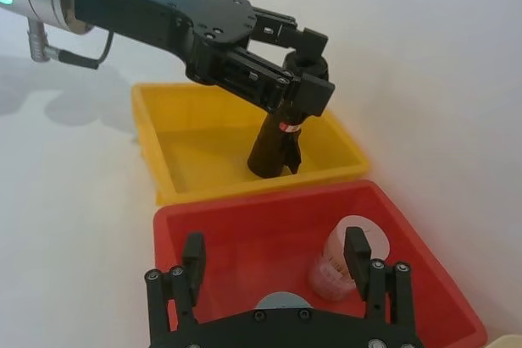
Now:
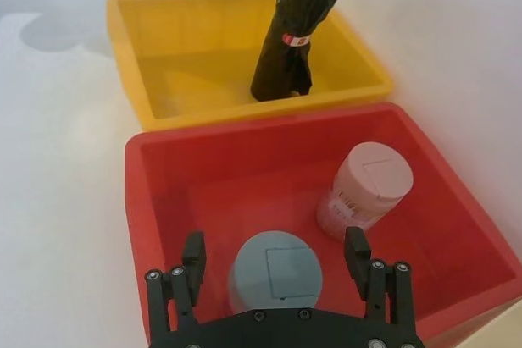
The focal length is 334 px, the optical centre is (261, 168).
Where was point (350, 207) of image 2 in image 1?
[338, 270]
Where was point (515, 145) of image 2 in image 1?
[467, 219]
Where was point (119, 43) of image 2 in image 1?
[143, 126]
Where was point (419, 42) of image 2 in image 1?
[387, 132]
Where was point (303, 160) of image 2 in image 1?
[295, 228]
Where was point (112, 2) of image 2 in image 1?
[136, 90]
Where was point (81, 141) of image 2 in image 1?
[100, 208]
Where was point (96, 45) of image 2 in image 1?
[112, 120]
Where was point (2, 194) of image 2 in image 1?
[27, 256]
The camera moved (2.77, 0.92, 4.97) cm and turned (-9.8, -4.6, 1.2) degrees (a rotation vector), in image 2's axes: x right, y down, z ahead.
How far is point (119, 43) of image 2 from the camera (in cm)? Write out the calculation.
Match in image 1: (143, 126)
Lens distortion: small
Without the rotation = (143, 126) rotated by (9.8, 4.6, -1.2) degrees = (167, 70)
Parallax in x = 167 − 119 = 48 px
Pixels from centre = 167 − 261 = -94 px
Depth = (focal length × move right − pixels from centre × move ahead) / parallax = (334 × 2.77 − (-94) × 4.97) / 48 = (925.18 − (-467.18)) / 48 = 1392.36 / 48 = 29.0 cm
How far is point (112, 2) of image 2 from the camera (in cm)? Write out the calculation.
Match in image 1: (136, 90)
Lens distortion: small
Without the rotation = (136, 90) rotated by (9.8, 4.6, -1.2) degrees = (158, 32)
Parallax in x = 158 − 112 = 46 px
Pixels from centre = 158 − 261 = -103 px
Depth = (focal length × move right − pixels from centre × move ahead) / parallax = (334 × 2.77 − (-103) × 4.97) / 46 = (925.18 − (-511.91)) / 46 = 1437.09 / 46 = 31.2 cm
